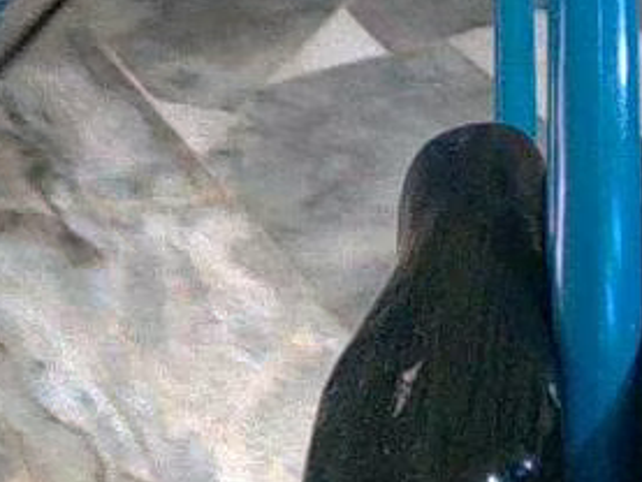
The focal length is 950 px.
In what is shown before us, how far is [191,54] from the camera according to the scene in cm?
111.3

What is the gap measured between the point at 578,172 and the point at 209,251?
3.030ft

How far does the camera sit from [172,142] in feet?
3.469

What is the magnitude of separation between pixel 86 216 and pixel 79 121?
0.423 ft

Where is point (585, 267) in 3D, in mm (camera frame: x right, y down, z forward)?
(18, 2, 63)

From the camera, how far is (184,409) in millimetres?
909

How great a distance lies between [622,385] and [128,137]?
104.7 centimetres

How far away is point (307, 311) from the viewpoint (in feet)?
3.012

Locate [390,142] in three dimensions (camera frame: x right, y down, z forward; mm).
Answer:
(72, -102, 981)

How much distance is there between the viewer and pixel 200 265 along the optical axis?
38.42 inches

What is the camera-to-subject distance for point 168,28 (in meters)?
1.143

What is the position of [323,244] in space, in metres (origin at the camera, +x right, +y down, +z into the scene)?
(0.004, 0.002, 0.947)

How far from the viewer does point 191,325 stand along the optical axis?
94.6 centimetres

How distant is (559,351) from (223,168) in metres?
0.971

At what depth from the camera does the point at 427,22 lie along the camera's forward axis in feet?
3.432

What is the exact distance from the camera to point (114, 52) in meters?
1.146
